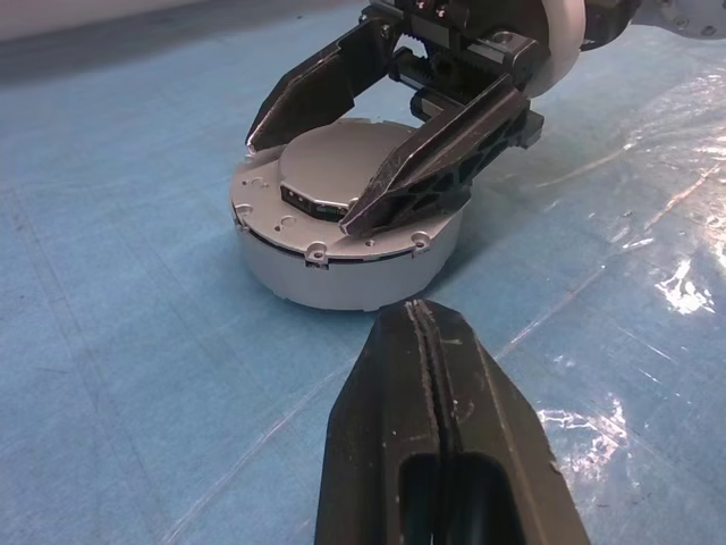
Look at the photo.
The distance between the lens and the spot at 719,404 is 14.0 cm.
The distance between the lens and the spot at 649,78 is 32.9 cm.
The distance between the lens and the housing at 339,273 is 15.0 cm.
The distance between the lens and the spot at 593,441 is 13.4 cm.
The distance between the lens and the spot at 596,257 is 19.3 cm.
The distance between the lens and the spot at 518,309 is 17.3 cm.
